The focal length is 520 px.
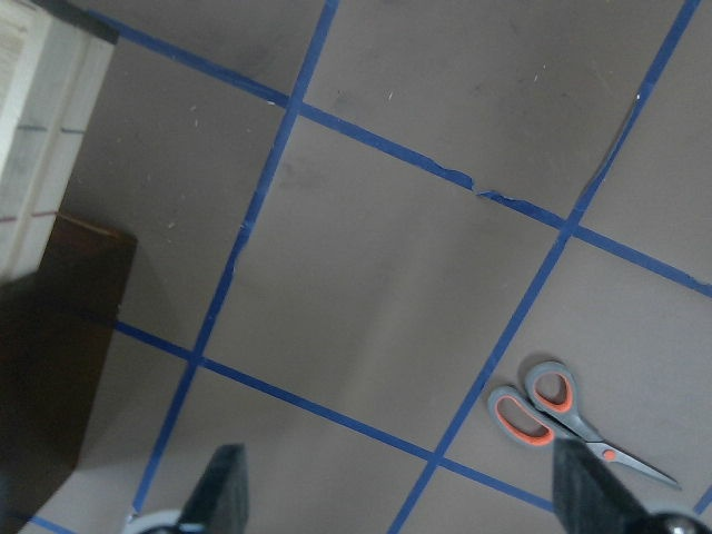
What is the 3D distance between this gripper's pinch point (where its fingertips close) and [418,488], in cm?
36.3

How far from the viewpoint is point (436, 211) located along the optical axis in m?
0.417

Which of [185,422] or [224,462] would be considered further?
[185,422]

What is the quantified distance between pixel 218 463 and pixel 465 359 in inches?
13.53

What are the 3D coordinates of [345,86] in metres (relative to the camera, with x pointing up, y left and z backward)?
(0.140, 0.009, -0.396)

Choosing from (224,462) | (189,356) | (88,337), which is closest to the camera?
(224,462)

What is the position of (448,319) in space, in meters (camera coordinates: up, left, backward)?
(-0.044, -0.078, -0.441)

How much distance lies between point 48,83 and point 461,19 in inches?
10.85

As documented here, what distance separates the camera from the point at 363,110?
15.75 inches

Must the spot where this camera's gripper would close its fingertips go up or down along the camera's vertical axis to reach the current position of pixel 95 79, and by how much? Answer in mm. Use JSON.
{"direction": "up", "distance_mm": 168}

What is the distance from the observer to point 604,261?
41.9 cm

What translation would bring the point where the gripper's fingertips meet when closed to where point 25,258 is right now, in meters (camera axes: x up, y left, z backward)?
(0.064, 0.214, -0.152)

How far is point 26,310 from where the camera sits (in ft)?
1.072

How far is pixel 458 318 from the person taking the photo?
440mm

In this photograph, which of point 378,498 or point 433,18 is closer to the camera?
point 433,18

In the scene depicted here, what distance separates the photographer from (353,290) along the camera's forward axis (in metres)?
0.440

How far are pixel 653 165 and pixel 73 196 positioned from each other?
0.468 m

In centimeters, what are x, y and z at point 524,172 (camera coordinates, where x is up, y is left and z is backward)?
(7.5, -13.1, -40.5)

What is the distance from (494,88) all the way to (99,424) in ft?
1.517

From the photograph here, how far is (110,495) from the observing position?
51.3 cm

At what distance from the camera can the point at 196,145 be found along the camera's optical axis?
1.363ft

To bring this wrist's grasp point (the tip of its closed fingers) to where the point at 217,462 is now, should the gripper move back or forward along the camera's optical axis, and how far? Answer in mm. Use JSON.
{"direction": "back", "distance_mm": 26}

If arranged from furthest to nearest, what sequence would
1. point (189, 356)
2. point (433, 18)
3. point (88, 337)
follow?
point (189, 356) > point (88, 337) > point (433, 18)

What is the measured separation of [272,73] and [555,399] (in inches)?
14.25

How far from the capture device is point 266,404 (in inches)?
18.66

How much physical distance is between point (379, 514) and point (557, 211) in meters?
0.327

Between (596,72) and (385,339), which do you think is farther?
(385,339)
